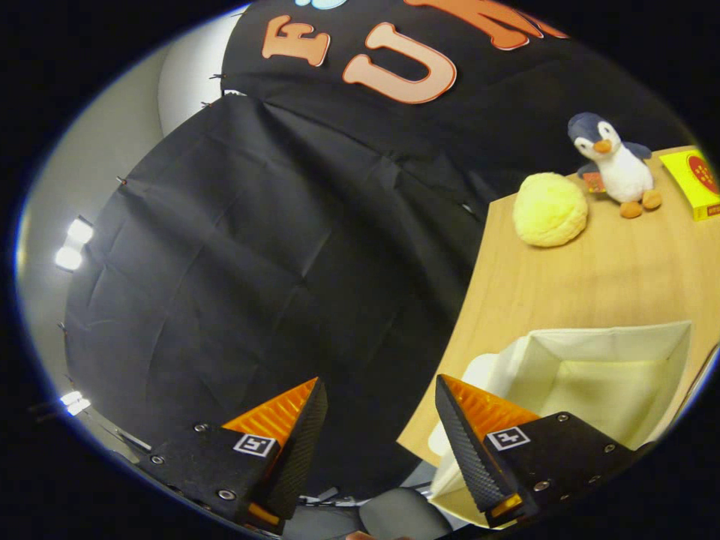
**Pick the nearer of the surface at 535,159 and the yellow fluffy ball at pixel 550,210.**
the yellow fluffy ball at pixel 550,210

**Pick the nearer of the wooden table at pixel 584,286 and the black cloth wall at pixel 262,247.**
the wooden table

**Pick the nearer of the surface at 571,298 and the surface at 326,232.**
the surface at 571,298

**Pick the nearer of the surface at 434,133 and the surface at 469,340.**
the surface at 469,340

